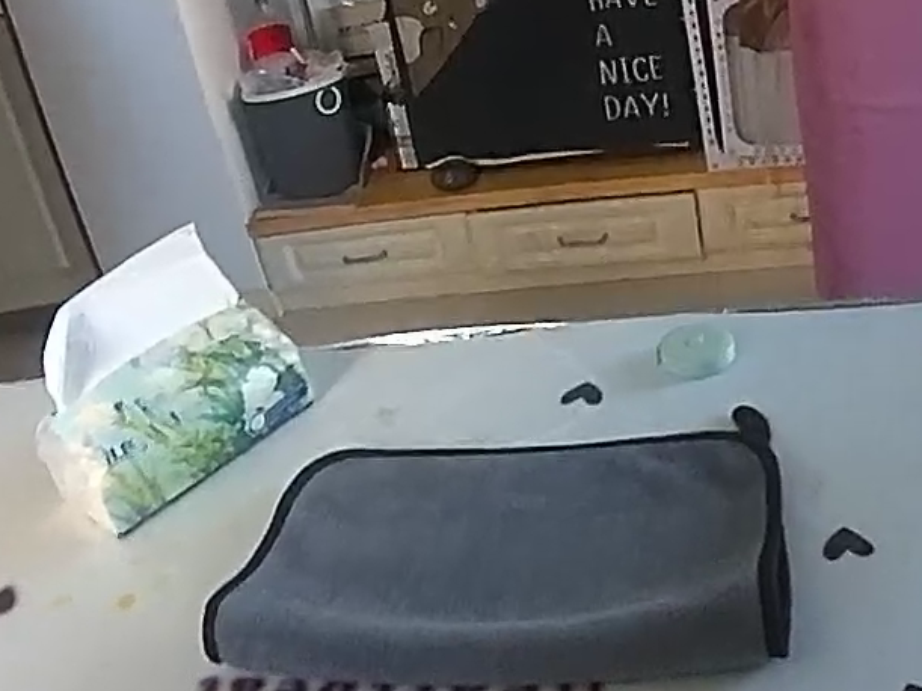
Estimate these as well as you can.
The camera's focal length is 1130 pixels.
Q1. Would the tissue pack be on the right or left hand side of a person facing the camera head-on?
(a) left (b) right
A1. (b)

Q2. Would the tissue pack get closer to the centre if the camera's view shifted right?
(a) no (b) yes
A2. (a)

